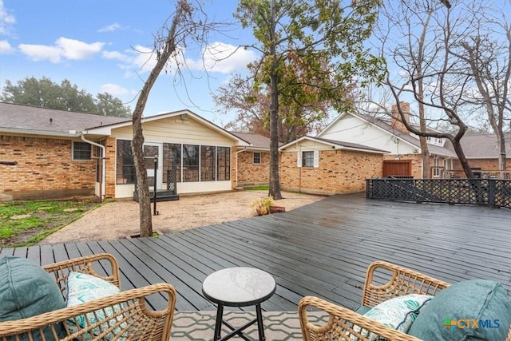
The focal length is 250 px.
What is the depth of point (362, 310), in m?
1.662
